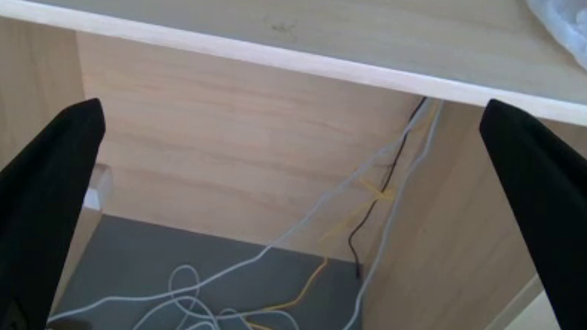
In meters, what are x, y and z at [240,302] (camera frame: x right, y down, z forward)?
(-0.123, 0.335, 1.210)

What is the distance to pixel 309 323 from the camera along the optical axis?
47.31 inches

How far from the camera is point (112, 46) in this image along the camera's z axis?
2.959 ft

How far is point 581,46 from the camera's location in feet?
1.383

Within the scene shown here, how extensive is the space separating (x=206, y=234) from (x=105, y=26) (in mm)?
995

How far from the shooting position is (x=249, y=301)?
47.86 inches

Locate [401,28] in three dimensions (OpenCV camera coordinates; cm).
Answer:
(9.5, -11.7, 42.1)

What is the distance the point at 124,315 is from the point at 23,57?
26.47 inches

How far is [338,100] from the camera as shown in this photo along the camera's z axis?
962 mm

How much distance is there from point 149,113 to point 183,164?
160 mm

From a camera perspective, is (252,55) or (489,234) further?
(489,234)

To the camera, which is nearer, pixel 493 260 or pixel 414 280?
pixel 493 260

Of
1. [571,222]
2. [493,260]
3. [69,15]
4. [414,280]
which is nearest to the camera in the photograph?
[571,222]

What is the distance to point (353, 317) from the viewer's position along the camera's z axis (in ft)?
4.000

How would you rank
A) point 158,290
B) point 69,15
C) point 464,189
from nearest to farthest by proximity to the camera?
point 69,15, point 464,189, point 158,290

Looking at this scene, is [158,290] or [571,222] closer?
[571,222]

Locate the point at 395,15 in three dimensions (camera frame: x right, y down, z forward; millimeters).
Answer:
(94, -134, 438)

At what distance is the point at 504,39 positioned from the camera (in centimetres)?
44.0

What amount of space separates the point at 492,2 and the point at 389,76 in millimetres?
196

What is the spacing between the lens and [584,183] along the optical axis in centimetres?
10.6

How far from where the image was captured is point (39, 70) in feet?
2.576

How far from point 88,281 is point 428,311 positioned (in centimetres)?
79.7

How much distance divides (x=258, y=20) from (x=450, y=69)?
0.157 metres
